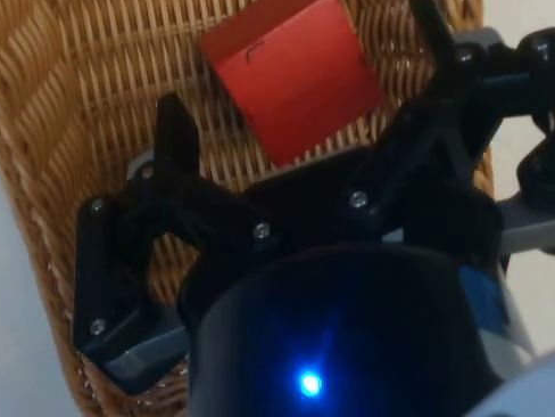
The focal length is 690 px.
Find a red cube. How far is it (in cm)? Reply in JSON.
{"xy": [296, 70], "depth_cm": 24.7}
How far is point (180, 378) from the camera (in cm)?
33.1
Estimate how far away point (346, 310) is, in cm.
11.2
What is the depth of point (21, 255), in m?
0.344
